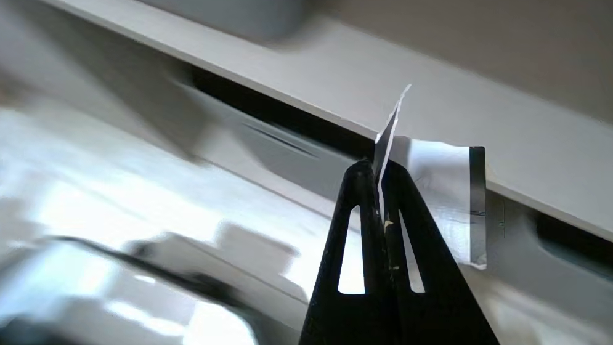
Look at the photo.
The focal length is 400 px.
Question: From the camera's point of view, is the spot at [165, 120] more than 120 cm away?
[A] No [B] Yes
Answer: [A]

Question: From where the camera stands, is the spot at [169, 339] or the spot at [229, 137] closer?
[A] the spot at [169, 339] [B] the spot at [229, 137]
Answer: [A]

Question: Please report the distance between the lens and the spot at [111, 329].
[A] 250 cm [B] 80 cm [C] 45 cm [D] 141 cm
Answer: [C]

Question: How much more depth does the spot at [270, 185] have than the spot at [304, 47]?
[A] 159 cm [B] 82 cm [C] 311 cm [D] 42 cm
Answer: [D]

Question: Report the depth value at the spot at [347, 53].
[A] 29 cm [B] 17 cm [C] 79 cm [D] 47 cm
Answer: [A]

Question: need distance the spot at [304, 47] to the spot at [165, 120]
[A] 21 cm [B] 37 cm
Answer: [B]

